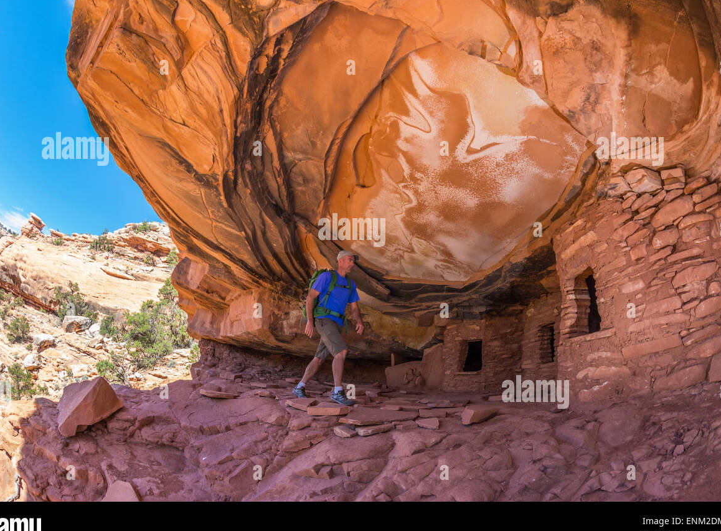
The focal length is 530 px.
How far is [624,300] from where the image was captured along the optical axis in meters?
3.73

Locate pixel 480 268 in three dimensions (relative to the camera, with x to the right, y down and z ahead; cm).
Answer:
(140, 3, 620)

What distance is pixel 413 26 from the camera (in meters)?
3.74

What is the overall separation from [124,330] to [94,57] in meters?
16.3

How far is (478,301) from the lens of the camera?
7.03m

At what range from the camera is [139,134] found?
4.84 metres

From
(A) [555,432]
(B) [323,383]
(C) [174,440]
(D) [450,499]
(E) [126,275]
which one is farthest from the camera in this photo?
(E) [126,275]

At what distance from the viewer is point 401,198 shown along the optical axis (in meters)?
5.49

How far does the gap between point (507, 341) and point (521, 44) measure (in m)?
4.61

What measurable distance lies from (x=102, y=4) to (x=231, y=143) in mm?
1410

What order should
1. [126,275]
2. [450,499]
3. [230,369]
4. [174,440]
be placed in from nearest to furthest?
[450,499] < [174,440] < [230,369] < [126,275]

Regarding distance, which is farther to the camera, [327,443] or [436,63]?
[436,63]

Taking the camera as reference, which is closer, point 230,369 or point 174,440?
point 174,440

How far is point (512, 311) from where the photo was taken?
7.18m

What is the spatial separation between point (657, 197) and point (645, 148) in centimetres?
36

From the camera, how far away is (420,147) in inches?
193

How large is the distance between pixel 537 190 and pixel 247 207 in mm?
2935

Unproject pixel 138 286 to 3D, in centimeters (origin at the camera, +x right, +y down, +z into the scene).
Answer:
(-913, 86, 2150)

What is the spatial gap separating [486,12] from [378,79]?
1.19m

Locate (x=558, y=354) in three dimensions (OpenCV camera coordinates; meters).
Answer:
(1.68, 0.75, 4.51)

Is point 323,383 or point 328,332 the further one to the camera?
point 323,383

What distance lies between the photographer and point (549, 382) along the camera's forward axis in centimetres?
469

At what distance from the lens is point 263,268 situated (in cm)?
689
